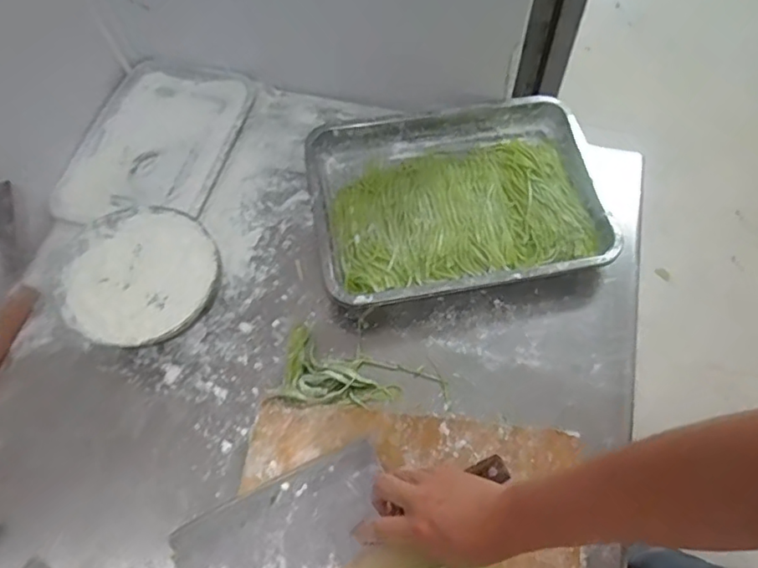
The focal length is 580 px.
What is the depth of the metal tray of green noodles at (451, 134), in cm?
79.6
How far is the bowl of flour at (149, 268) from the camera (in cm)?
71.3
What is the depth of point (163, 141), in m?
0.834
